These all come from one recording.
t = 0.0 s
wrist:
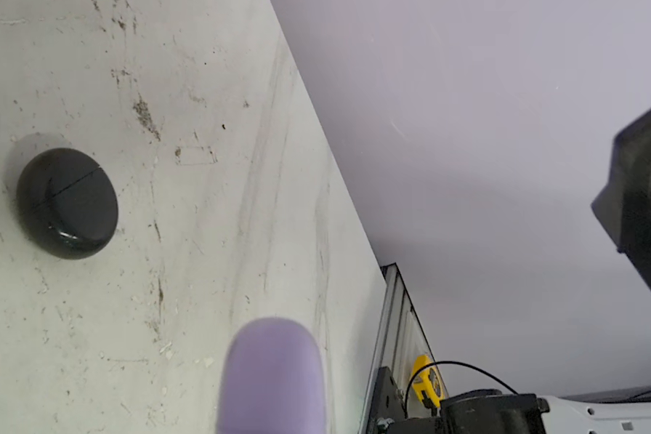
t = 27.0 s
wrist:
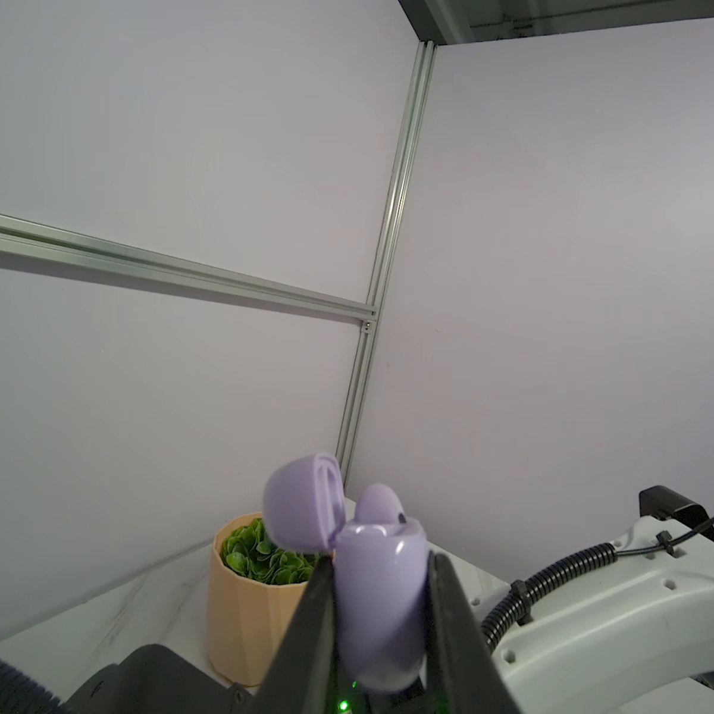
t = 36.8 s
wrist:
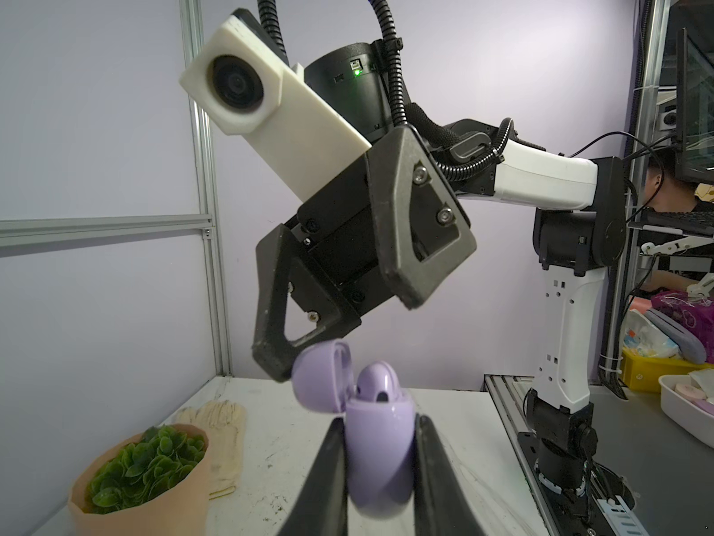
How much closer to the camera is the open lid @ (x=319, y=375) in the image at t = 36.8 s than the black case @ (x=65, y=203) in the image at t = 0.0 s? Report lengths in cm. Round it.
13 centimeters

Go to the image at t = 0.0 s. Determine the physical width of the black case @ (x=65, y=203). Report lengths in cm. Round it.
4 centimeters

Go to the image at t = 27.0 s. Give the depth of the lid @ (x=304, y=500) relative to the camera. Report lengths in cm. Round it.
9 centimeters

